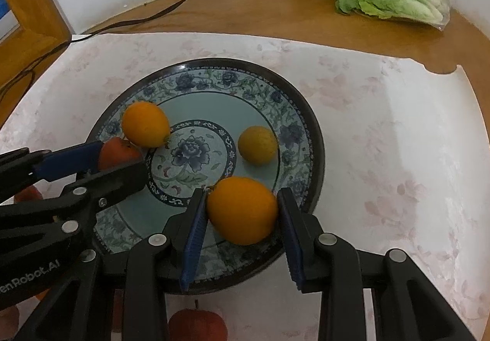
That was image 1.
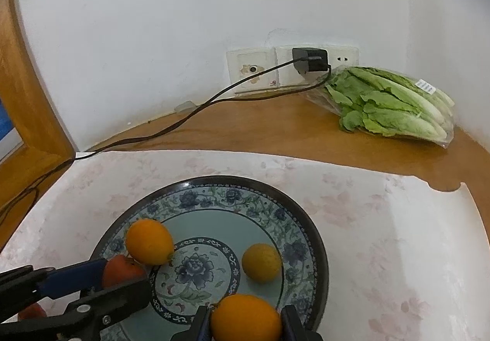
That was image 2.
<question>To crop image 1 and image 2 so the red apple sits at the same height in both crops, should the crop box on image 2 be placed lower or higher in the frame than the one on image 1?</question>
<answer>Lower.</answer>
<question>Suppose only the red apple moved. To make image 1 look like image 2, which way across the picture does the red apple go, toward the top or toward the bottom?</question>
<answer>Toward the bottom.</answer>
